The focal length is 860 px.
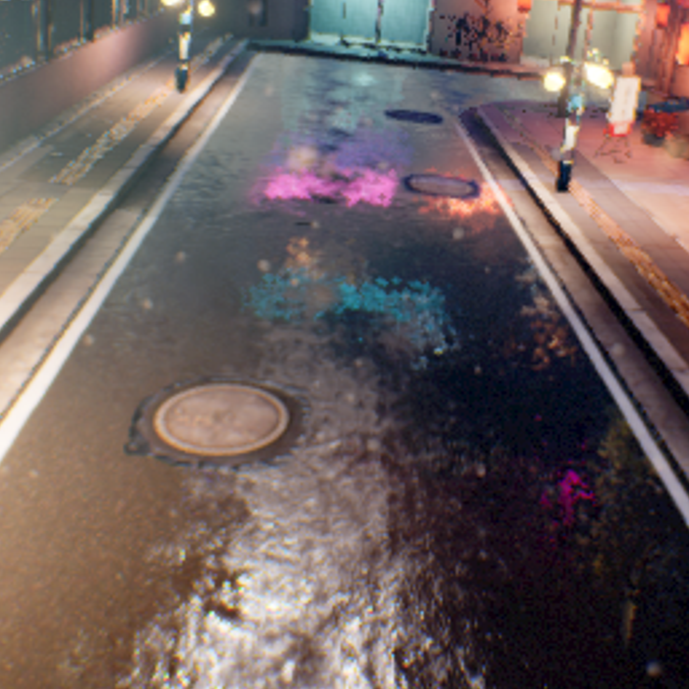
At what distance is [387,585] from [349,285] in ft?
15.8

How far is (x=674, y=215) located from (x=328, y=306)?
6.69 metres

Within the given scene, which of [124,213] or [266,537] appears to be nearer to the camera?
[266,537]

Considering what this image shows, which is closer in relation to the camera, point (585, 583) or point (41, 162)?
point (585, 583)

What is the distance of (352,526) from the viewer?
6407 mm

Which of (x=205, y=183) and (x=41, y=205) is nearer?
(x=41, y=205)

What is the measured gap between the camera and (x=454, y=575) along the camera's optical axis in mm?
6024

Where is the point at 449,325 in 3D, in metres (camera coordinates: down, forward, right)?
(-0.25, 9.40, 1.15)

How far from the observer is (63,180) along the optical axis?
40.0 ft

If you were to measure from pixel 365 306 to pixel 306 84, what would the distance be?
1399 cm

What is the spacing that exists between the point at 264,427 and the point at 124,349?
183cm

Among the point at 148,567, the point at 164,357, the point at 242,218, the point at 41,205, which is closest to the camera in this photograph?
the point at 148,567

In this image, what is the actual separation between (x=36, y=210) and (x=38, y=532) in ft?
19.2

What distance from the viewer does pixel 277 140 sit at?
1620cm

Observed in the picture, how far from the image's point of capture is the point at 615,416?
7909mm

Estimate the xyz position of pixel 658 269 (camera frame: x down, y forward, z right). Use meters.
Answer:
(-0.97, 10.83, 4.09)

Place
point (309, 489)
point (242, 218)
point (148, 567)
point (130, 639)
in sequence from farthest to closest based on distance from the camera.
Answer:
point (242, 218), point (309, 489), point (148, 567), point (130, 639)

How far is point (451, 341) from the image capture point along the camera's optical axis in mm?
9059

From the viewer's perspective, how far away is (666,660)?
5450mm

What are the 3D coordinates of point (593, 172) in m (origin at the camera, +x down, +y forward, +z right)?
(-3.17, 15.26, 4.63)

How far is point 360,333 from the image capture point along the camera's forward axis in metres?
9.09

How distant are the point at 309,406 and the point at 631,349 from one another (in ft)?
11.9

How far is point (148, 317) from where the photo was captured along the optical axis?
358 inches
